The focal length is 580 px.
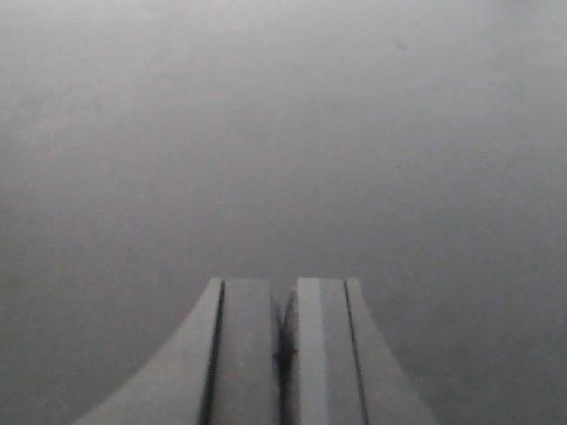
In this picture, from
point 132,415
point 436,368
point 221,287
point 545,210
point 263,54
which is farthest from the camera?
point 263,54

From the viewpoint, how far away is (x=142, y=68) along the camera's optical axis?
541 millimetres

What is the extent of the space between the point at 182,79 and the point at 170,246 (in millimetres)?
229

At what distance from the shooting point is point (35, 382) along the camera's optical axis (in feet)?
0.843

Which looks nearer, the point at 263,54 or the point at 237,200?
the point at 237,200

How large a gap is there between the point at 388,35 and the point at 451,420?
0.425 m

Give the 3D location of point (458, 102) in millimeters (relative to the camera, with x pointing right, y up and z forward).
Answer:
(132, 83, 429)

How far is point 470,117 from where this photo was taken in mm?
409

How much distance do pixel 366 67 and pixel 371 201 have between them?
194 millimetres

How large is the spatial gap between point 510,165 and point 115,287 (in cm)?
25.5

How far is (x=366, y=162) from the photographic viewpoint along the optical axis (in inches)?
15.16

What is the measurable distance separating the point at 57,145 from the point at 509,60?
1.237ft

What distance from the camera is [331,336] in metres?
0.095

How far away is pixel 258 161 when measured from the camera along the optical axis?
1.292 ft

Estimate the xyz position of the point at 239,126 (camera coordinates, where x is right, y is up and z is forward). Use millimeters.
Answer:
(-34, 65, 435)

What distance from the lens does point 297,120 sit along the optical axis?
0.439m

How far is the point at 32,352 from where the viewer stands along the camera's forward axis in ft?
0.926

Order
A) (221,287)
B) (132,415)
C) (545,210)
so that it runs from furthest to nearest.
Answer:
(545,210), (221,287), (132,415)

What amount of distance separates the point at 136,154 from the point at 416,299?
0.744 ft

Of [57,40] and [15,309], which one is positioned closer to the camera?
[15,309]

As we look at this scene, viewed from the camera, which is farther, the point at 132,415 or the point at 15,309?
the point at 15,309

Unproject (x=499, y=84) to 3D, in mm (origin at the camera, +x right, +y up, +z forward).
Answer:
(172, 102, 454)

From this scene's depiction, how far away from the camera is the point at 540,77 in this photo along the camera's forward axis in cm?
46.2
